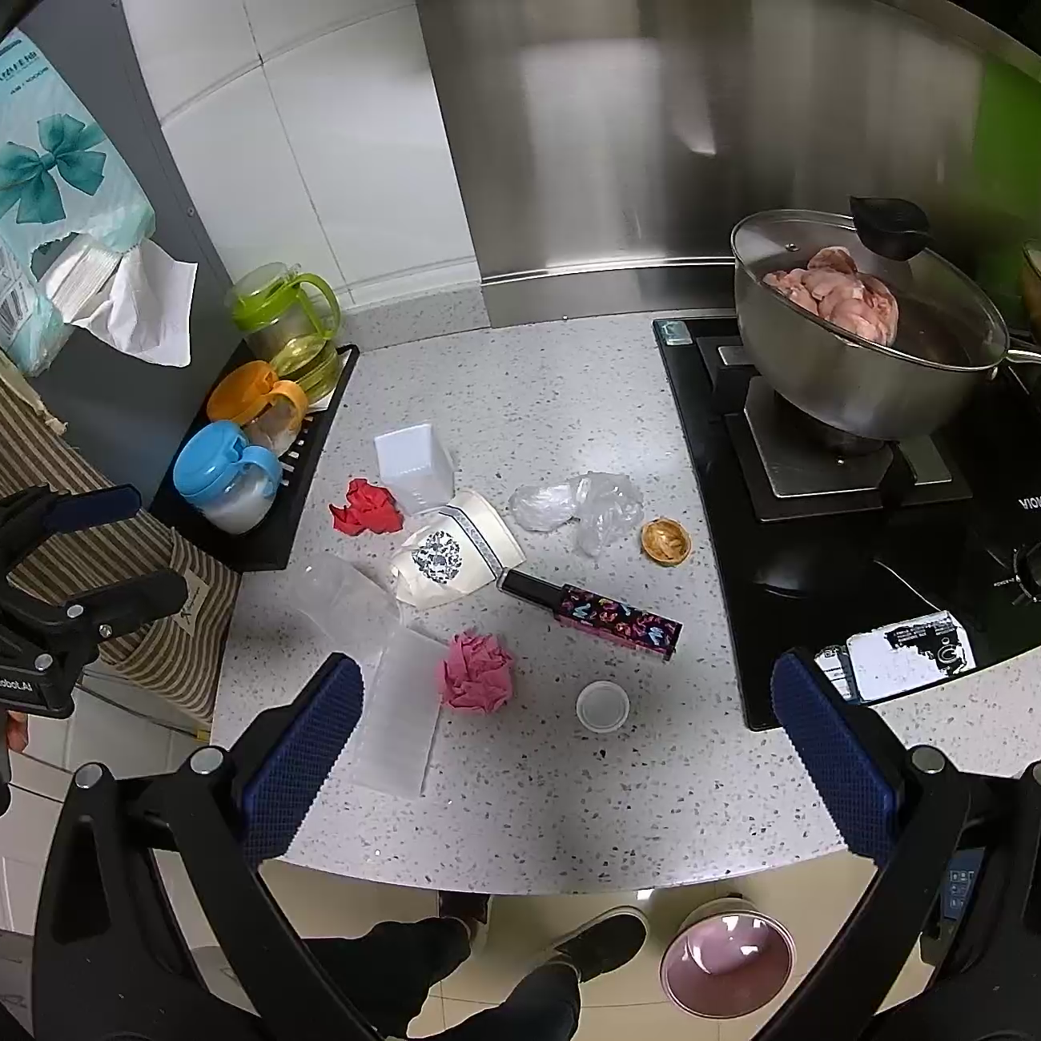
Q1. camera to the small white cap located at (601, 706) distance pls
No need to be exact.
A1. Approx. 0.29 m

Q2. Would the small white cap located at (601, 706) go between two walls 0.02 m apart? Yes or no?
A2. No

